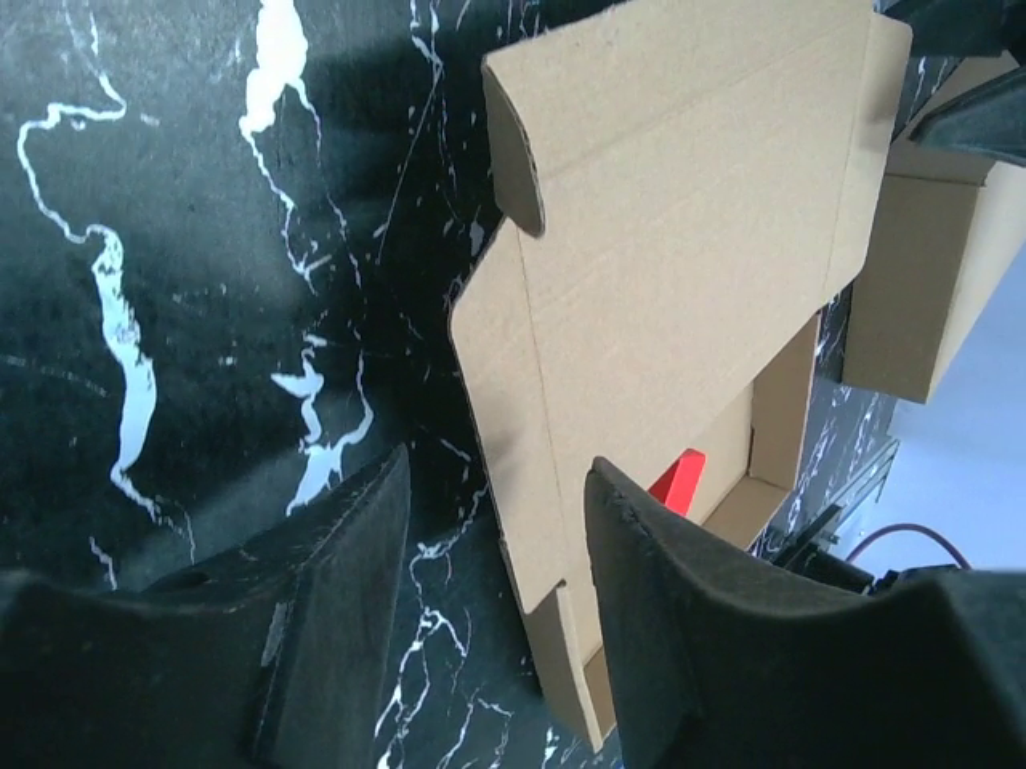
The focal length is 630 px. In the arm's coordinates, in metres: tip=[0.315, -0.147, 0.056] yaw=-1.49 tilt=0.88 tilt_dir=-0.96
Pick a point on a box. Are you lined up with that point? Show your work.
Box: pixel (690, 148)
Where the gripper would land if lowered straight down: (481, 462)
Offset right in the image ≈ 0.079 m
Offset up in the image ≈ 0.066 m
Image right, in the arm's axes = (cos(yaw), sin(yaw)) = (cos(-1.49), sin(-1.49)) = (0.081, -0.997)
Image up, in the arm's axes = (-sin(yaw), cos(yaw)) = (0.997, 0.081)
Move = offset right * image right + offset up * image up = 0.079 * (0.081, -0.997) + 0.066 * (0.997, 0.081) = (0.072, -0.073) m
New position = tip + move = (0.315, -0.147) + (0.072, -0.073) = (0.387, -0.220) m
Distance to move = sqrt(0.072^2 + (-0.073)^2) = 0.103 m
Lined up (within 0.02 m)? 0.103 >= 0.02, so no
